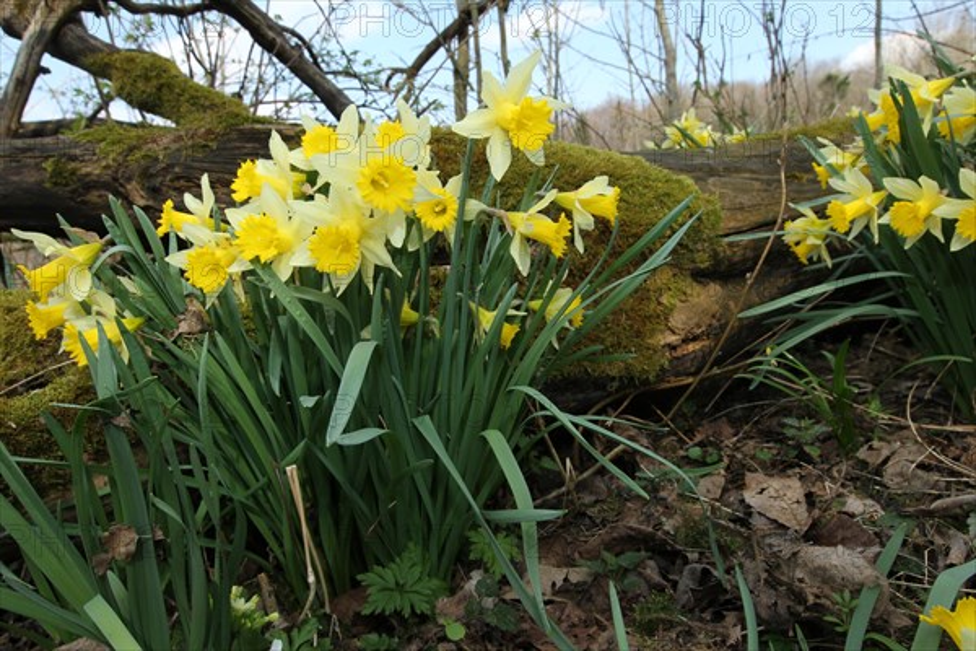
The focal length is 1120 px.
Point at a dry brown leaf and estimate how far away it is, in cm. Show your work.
Location: (832, 572)
Edge pixels: (793, 573), (882, 576)
Size in the image = √((882 − 793)² + (576 − 573)²) = 89 px
Actual size ≈ 4.5 cm
Depth = focal length × actual size / size in the image = 1120 × 4.5 / 89 = 56.6 cm
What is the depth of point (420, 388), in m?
0.580
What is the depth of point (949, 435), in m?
0.742
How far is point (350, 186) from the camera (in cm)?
53.6
